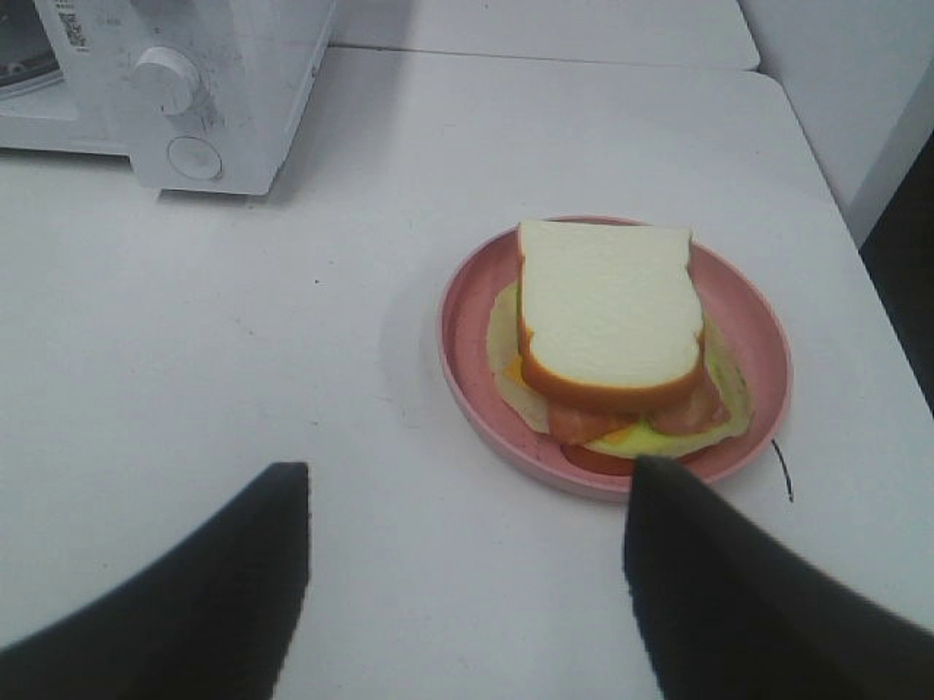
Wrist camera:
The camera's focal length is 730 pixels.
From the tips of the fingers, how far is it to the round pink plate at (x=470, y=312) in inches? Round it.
13 inches
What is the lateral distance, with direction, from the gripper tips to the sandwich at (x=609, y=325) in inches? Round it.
3 inches right
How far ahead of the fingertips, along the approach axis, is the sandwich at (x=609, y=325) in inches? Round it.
11 inches
